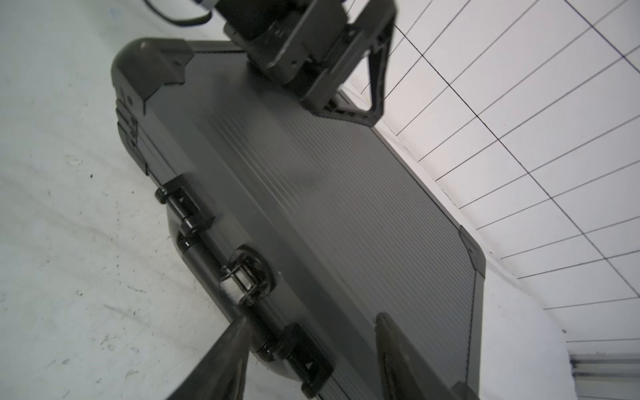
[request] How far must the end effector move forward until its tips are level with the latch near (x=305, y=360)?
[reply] Approx. 21 mm.
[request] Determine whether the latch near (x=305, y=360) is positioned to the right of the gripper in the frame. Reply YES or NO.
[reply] NO.
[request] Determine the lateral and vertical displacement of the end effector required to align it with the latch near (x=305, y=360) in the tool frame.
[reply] Left by 10 mm / down by 57 mm.
